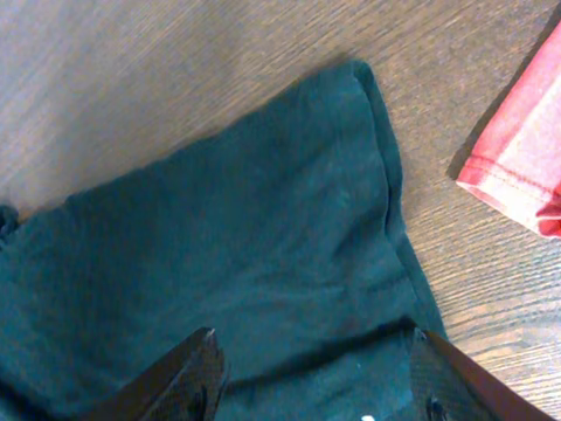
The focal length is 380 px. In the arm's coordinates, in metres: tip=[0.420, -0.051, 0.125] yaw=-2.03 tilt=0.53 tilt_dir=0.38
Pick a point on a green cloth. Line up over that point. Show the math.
Green cloth: pixel (202, 244)
Where the gripper would land: (408, 254)
Gap right in the picture ≈ -0.146 m
Gap up in the picture ≈ -0.005 m (measured in the arm's xy plane; from this camera angle, the point appears above the landing spot)
Picture right, in the arm's axes = (cos(yaw), sin(yaw)) = (cos(-2.03), sin(-2.03)) = (-0.443, -0.896)
Picture up, in the arm's axes = (-sin(yaw), cos(yaw)) = (0.896, -0.443)
Move = gap right × picture right + gap up × picture up = -0.146 × (-0.443, -0.896) + (-0.005) × (0.896, -0.443) = (0.060, 0.133) m
New position = tip + move = (0.420, -0.051) + (0.060, 0.133) = (0.480, 0.082) m
Distance to move = √(0.060² + 0.133²) = 0.146 m
Lined up before the move (within 0.02 m)? 0.146 ≥ 0.02, so no
